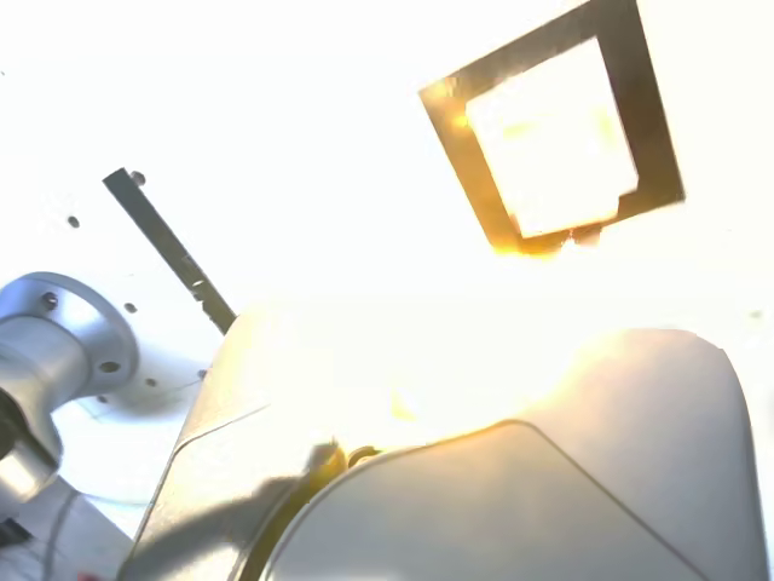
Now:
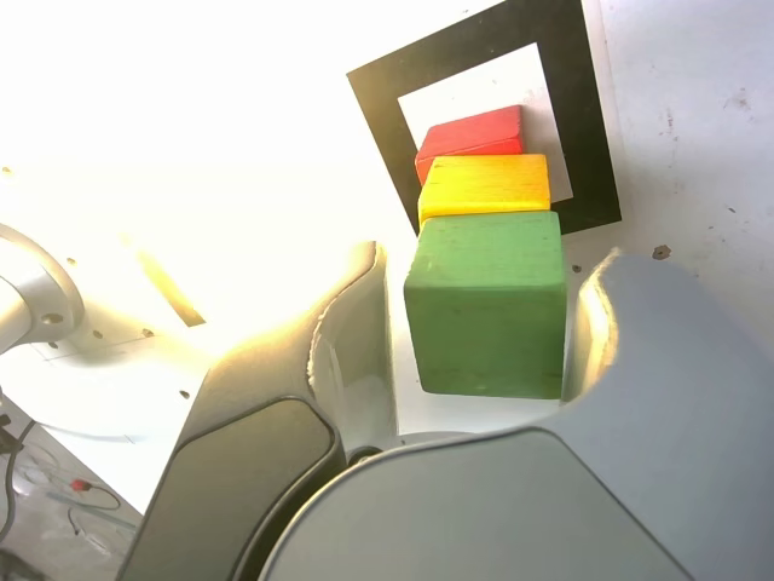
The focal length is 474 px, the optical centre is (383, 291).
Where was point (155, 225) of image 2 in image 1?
[219, 259]
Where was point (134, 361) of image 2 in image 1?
[188, 407]
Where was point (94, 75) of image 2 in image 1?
[168, 116]
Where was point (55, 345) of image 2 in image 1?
[104, 400]
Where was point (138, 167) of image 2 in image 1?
[205, 201]
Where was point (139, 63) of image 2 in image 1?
[213, 99]
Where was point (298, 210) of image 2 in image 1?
[366, 225]
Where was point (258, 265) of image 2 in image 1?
[323, 288]
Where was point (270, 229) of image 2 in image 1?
[337, 249]
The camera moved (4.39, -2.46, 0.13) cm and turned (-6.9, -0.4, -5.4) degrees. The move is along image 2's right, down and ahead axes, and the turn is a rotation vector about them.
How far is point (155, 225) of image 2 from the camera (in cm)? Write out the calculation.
Same point in image 1: (219, 259)
Lens distortion: small
With the camera's turn undone = (219, 259) rotated by (6.9, 0.4, 5.4) degrees = (226, 186)
Parallax in x = 226 - 155 = 71 px
Pixels from centre = 226 - 383 = -157 px
Depth = (focal length * move right - pixels from centre * move ahead) / parallax = (474 * 4.39 - (-157) * 0.13) / 71 = (2080.86 - (-20.41)) / 71 = 2101.27 / 71 = 29.6 cm
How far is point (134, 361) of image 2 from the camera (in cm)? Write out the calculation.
Same point in image 1: (188, 407)
Lens distortion: small
With the camera's turn undone = (188, 407) rotated by (6.9, 0.4, 5.4) degrees = (188, 330)
Parallax in x = 188 - 134 = 54 px
Pixels from centre = 188 - 383 = -195 px
Depth = (focal length * move right - pixels from centre * move ahead) / parallax = (474 * 4.39 - (-195) * 0.13) / 54 = (2080.86 - (-25.35)) / 54 = 2106.21 / 54 = 39.0 cm
